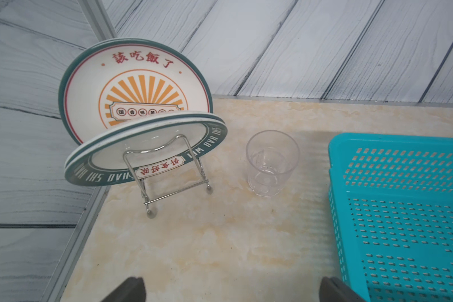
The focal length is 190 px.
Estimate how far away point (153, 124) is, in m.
0.17
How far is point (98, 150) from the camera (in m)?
0.17
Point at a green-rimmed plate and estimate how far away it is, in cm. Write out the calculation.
Position in the image: (129, 79)
Opposite edges: (58, 100), (196, 67)
Size in the image = √((196 - 58)² + (100 - 67)²) = 142 px
True size ≈ 16.7 cm
Distance = focal length · true size / size in the image = 190 · 16.7 / 142 = 22.3 cm
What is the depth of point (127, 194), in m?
0.36
